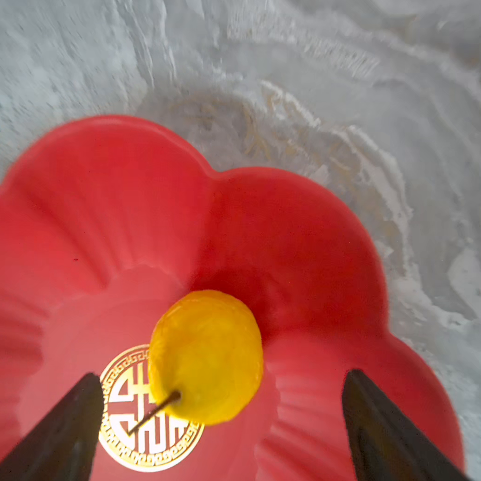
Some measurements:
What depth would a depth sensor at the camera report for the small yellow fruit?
Maybe 11.9 centimeters.
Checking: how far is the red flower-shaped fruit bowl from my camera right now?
Roughly 15.4 centimeters from the viewpoint.
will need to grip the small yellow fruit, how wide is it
I'd estimate 4.6 centimeters.
